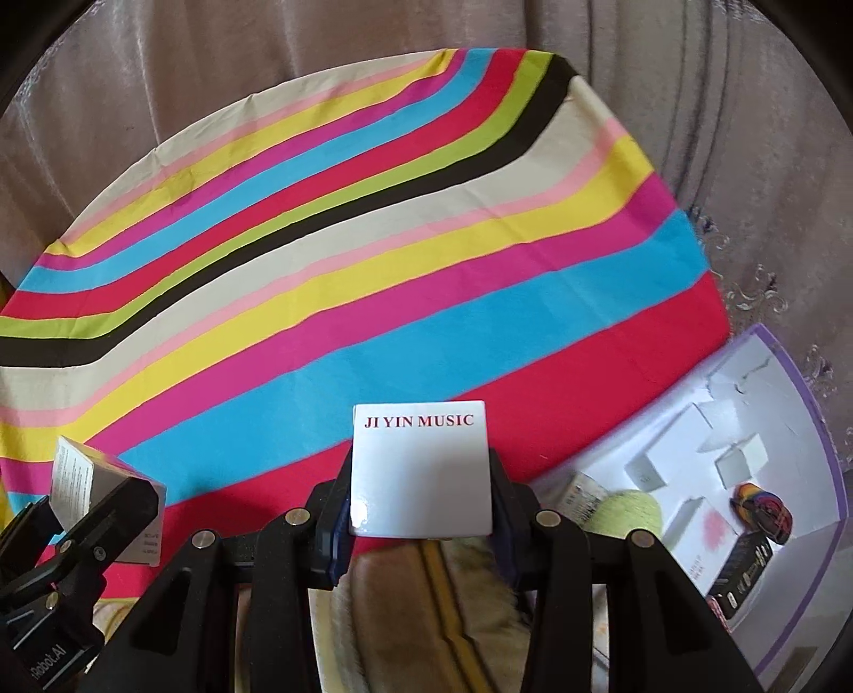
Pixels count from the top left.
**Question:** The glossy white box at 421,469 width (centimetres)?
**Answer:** The glossy white box at 421,469: about 3.9 centimetres.

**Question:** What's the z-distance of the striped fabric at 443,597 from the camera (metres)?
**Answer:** Somewhere near 0.119 metres.

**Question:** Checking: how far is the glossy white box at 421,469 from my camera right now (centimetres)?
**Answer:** 8.8 centimetres.

